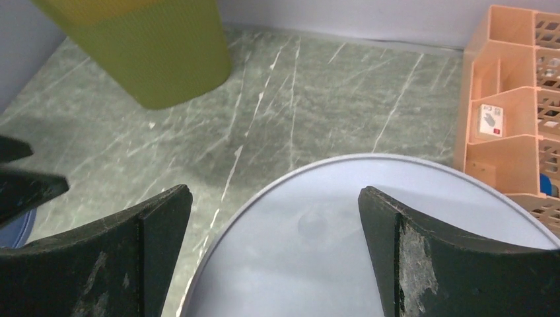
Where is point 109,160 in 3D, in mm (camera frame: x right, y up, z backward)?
(-305, -6, -496)

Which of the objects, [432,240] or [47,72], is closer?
[432,240]

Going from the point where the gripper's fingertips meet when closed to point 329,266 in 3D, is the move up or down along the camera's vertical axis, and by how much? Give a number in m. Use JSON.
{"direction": "down", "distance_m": 0.034}

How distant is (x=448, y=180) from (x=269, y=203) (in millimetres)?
95

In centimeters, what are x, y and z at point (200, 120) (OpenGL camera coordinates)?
(-15.3, 6.6, -51.7)

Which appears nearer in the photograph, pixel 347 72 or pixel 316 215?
pixel 316 215

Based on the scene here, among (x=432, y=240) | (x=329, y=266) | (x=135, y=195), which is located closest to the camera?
(x=432, y=240)

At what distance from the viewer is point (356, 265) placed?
0.449 ft

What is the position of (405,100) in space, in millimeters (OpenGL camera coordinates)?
(210, 99, -499)

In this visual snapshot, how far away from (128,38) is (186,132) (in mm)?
172

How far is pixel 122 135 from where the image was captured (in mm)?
518

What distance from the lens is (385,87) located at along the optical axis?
0.515m

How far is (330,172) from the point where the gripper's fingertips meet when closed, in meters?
0.034

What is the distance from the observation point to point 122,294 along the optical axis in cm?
8.8

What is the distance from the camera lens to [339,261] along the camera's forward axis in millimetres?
138

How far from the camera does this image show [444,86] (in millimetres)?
505

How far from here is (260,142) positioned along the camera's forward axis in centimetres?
48.5

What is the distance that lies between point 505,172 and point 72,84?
79.3 centimetres

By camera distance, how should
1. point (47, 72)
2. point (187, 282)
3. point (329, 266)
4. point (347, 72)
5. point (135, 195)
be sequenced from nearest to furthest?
point (329, 266)
point (187, 282)
point (135, 195)
point (347, 72)
point (47, 72)

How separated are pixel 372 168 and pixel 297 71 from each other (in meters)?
0.428

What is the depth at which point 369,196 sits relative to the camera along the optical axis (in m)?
0.130

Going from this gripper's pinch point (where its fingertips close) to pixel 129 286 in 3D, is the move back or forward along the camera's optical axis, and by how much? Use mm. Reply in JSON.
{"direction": "back", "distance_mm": 58}

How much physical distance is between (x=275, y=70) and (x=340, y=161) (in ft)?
1.414

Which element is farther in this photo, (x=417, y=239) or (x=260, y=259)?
(x=260, y=259)

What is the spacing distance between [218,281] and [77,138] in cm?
52.8

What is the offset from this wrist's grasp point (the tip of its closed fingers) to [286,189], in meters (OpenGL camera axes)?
(0.006, 0.001, -0.007)

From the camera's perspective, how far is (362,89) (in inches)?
20.38
